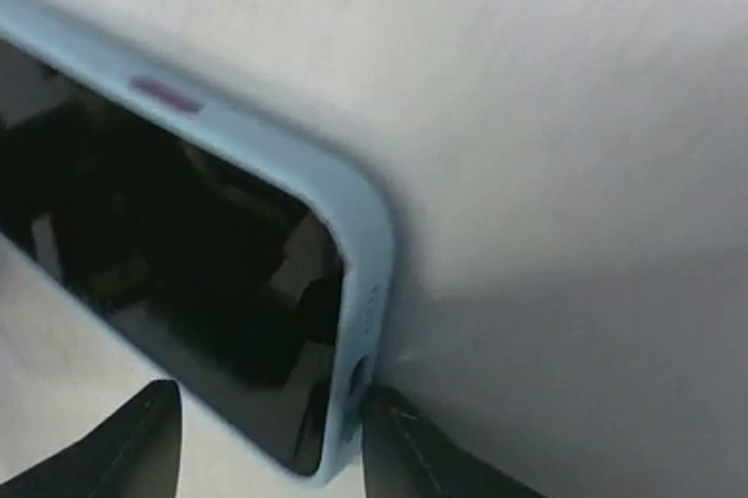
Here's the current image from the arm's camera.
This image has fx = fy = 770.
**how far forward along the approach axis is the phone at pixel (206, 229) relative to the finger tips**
Estimated 0.9in.

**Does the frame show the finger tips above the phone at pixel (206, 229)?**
No.

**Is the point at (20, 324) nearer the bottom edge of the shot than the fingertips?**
No.

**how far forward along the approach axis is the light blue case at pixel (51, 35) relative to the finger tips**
Estimated 2.6in.

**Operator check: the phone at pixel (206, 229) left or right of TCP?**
Should be left.

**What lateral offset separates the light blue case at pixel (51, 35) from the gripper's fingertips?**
1.9in left, approximately.

